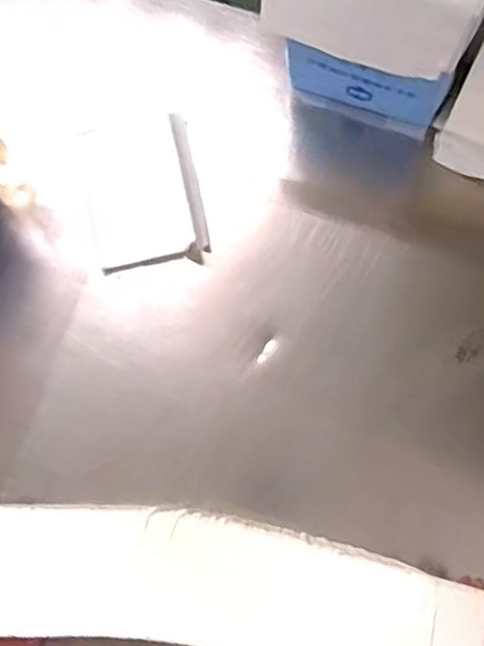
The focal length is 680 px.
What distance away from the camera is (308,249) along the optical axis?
2.293ft

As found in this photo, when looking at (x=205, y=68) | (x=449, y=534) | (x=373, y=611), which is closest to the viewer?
(x=373, y=611)

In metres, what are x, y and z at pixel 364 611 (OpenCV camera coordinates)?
(0.087, 0.205, 0.472)

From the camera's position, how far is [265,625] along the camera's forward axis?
1.557 feet

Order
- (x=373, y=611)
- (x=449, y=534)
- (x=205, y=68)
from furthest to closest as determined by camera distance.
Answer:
1. (x=205, y=68)
2. (x=449, y=534)
3. (x=373, y=611)

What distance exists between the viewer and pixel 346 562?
1.580 feet

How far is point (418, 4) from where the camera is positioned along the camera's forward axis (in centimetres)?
48.9

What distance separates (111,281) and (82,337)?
0.063m

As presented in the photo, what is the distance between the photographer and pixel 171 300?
694 millimetres

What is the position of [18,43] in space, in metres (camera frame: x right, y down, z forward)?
(-0.242, -0.303, 0.756)

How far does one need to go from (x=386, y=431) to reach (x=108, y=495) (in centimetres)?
27.8

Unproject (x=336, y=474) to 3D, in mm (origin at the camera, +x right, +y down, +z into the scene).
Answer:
(94, 150, 660)

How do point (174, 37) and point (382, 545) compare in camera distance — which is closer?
point (382, 545)

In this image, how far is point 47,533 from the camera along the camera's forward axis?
1.624 ft

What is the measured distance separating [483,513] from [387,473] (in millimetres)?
98

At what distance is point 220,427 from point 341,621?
242 millimetres

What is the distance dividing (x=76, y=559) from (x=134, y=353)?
0.237 meters

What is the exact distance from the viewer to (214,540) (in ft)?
1.599

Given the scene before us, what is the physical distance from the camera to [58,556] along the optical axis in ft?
1.609

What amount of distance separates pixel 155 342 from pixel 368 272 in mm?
226

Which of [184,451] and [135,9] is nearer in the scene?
[184,451]

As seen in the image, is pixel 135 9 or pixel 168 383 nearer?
pixel 168 383

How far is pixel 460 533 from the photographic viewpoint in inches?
25.13
